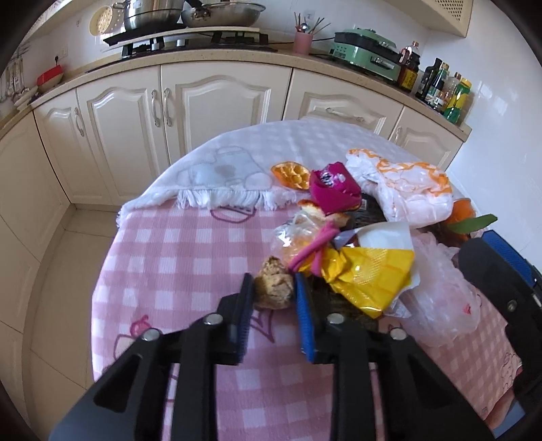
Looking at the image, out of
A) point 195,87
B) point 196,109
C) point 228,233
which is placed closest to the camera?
point 228,233

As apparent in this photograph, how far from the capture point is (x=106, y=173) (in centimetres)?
72.6

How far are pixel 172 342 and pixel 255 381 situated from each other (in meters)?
0.054

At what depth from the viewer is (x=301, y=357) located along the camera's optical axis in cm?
10.4

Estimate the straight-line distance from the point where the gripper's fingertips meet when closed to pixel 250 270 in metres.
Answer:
0.016

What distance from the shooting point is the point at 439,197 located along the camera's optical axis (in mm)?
114

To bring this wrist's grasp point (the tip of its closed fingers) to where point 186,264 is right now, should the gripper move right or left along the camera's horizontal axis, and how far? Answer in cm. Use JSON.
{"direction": "left", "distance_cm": 5.7}

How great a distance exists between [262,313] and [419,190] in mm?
138

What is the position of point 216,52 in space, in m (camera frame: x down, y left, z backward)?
(-0.492, 0.161, -0.419)

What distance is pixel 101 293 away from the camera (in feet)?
0.332

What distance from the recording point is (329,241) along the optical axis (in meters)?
0.115

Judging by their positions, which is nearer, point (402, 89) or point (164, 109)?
point (164, 109)

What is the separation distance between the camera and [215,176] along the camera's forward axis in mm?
185

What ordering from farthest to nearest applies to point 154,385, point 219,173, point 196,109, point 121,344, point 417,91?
point 417,91
point 196,109
point 219,173
point 121,344
point 154,385

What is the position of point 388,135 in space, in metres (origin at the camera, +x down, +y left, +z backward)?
(-0.343, -0.432, -0.640)

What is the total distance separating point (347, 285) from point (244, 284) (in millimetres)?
56

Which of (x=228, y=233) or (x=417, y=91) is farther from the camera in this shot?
(x=417, y=91)

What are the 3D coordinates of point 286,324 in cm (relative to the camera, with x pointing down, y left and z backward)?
(5.8, -0.8, -11.6)

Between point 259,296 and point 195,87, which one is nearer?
point 259,296

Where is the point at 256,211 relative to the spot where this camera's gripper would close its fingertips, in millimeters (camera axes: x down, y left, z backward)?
(-47, 13, -38)

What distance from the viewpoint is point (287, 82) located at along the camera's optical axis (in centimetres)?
51.6

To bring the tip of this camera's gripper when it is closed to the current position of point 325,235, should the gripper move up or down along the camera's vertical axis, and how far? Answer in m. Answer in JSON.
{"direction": "up", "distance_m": 0.030}

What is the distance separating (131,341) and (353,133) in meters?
0.389

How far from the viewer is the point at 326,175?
14.1cm

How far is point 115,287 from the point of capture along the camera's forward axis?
0.107 meters

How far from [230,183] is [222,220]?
0.135ft

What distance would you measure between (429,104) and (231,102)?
85.0 cm
